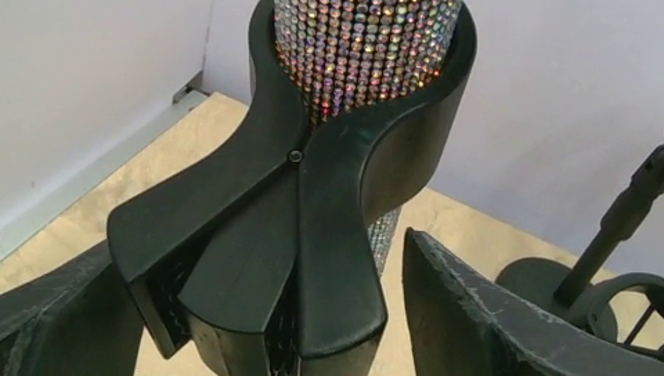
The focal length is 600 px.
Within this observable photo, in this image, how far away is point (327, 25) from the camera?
0.105 metres

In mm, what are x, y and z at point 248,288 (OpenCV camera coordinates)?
(-14, 16, 97)

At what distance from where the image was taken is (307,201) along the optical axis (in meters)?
0.104

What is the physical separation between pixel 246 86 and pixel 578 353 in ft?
2.115

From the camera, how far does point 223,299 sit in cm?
9.6

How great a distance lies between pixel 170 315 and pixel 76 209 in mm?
438

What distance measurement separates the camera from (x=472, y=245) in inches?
23.24

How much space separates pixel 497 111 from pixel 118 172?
14.64 inches

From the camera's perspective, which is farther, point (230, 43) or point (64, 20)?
point (230, 43)

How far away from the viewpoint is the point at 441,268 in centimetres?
11.6

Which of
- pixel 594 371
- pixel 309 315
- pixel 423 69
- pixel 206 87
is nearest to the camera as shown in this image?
pixel 594 371

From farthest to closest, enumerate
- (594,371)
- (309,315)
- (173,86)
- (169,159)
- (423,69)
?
1. (173,86)
2. (169,159)
3. (423,69)
4. (309,315)
5. (594,371)

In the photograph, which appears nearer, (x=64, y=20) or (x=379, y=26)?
(x=379, y=26)

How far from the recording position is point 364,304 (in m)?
0.094

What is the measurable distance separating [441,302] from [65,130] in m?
0.477

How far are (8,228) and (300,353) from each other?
1.511 ft

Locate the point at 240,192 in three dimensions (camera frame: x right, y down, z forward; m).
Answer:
(-0.016, 0.001, 0.106)

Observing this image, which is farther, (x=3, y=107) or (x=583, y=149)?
(x=583, y=149)

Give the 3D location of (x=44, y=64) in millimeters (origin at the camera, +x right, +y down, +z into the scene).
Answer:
(-219, -94, 438)

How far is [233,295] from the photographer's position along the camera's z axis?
0.317 ft

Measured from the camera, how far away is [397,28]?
10.5cm

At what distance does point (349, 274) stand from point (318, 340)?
1.2cm

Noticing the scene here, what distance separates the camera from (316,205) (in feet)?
0.340
